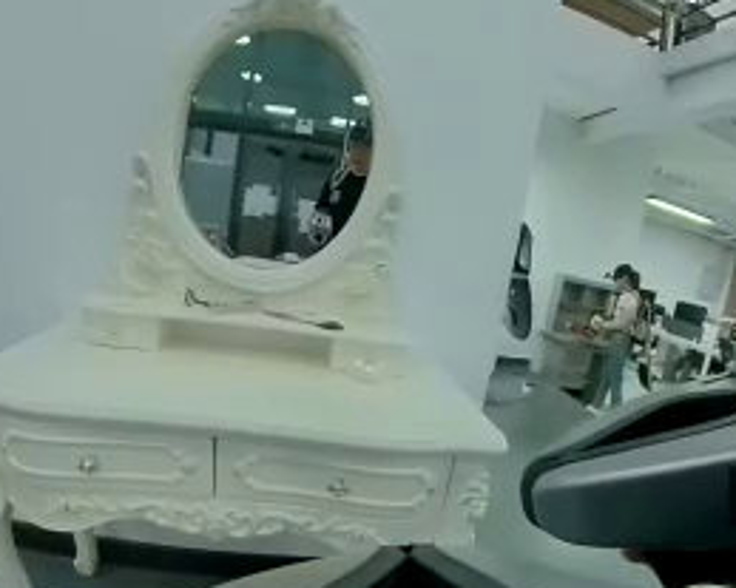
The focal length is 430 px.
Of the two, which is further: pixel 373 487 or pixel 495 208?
pixel 495 208

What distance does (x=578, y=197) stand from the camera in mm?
3485

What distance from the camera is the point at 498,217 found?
3.447 ft

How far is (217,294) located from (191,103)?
448mm

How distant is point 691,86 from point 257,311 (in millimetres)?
3211

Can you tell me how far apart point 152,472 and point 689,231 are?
499.4cm

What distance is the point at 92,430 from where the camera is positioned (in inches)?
23.33

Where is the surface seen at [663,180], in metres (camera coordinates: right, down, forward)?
(2.898, -1.197, 3.718)

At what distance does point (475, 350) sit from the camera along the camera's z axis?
1087 mm

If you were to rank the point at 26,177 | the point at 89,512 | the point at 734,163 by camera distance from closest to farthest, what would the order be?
the point at 89,512, the point at 26,177, the point at 734,163

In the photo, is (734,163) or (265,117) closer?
(265,117)

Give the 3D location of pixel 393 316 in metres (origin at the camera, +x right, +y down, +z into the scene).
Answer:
(0.061, 0.054, 1.021)

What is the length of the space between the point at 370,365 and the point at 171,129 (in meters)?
0.690

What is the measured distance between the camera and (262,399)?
738 mm

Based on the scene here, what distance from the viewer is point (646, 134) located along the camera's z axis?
313.9 centimetres

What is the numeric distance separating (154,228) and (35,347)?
1.213 feet

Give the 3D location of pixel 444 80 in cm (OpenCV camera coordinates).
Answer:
(17.8, -51.3, 97.9)

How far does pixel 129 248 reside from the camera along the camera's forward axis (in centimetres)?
92.5

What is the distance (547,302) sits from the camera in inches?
140.58

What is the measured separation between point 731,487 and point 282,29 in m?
1.109

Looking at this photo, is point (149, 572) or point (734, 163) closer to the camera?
point (149, 572)

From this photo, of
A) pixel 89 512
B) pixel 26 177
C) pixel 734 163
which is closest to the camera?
pixel 89 512

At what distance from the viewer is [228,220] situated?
0.993m
